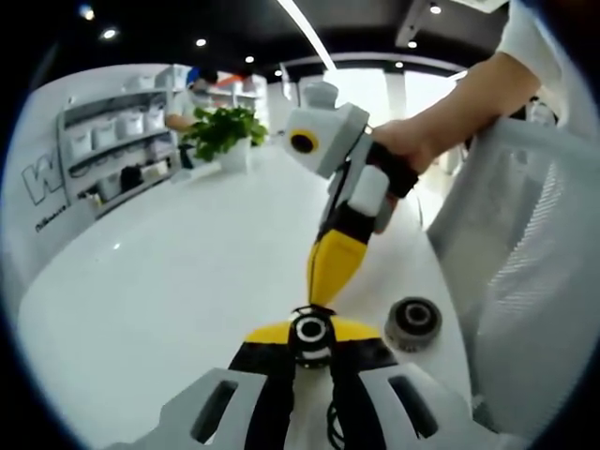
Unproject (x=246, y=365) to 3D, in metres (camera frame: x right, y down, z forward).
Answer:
(-0.025, 0.056, 0.066)

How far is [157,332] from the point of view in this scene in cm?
13.1

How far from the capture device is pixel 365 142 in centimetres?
14.7

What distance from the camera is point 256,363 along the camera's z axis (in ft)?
0.224

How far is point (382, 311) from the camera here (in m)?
0.145

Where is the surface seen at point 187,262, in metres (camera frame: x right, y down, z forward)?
(-0.156, 0.043, 0.228)

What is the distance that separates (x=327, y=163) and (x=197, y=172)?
1029 millimetres

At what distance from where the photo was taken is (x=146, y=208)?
1.673 ft

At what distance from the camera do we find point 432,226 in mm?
243

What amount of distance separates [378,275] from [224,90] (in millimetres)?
3777

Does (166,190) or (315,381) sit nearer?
(315,381)

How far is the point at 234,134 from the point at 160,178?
6.197ft

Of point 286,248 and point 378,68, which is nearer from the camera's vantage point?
point 286,248

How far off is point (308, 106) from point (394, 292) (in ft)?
0.613

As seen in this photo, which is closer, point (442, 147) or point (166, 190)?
point (442, 147)

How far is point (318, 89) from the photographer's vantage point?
14.7cm

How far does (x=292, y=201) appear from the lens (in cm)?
38.3
